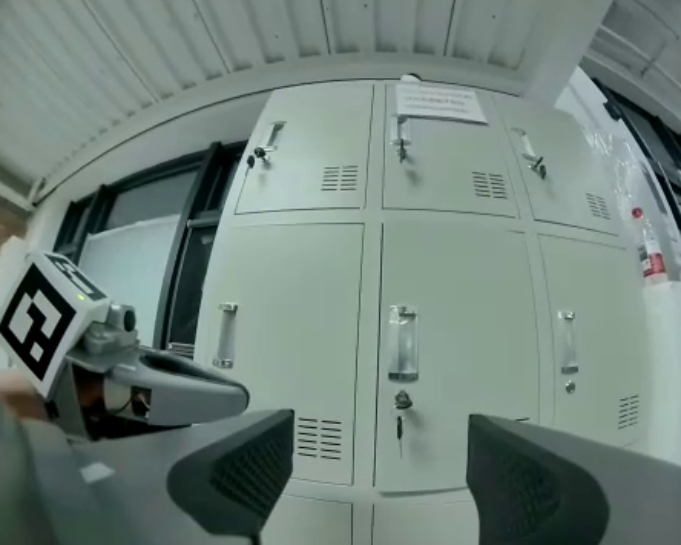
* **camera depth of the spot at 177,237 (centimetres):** 136.5
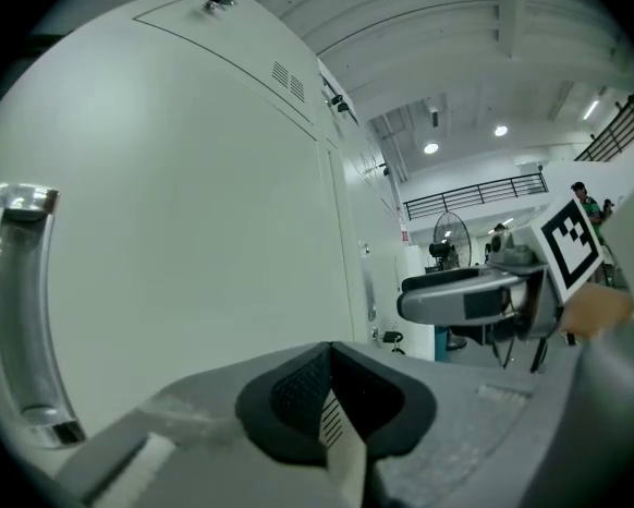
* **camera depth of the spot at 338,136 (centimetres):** 27.6
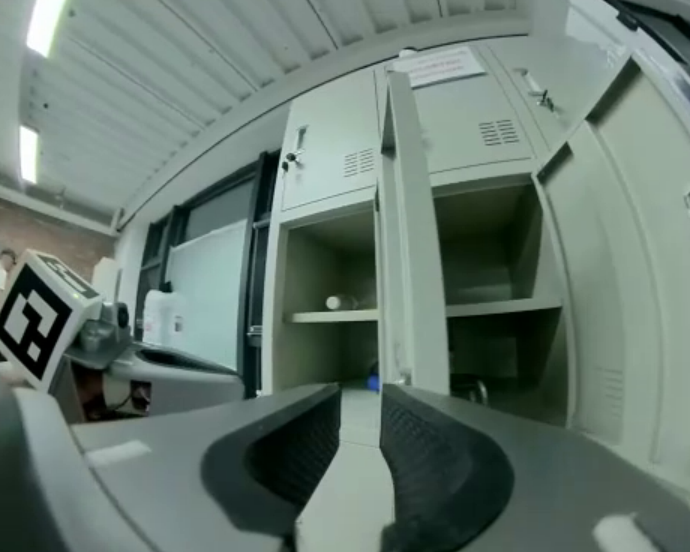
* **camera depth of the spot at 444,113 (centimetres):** 38.6
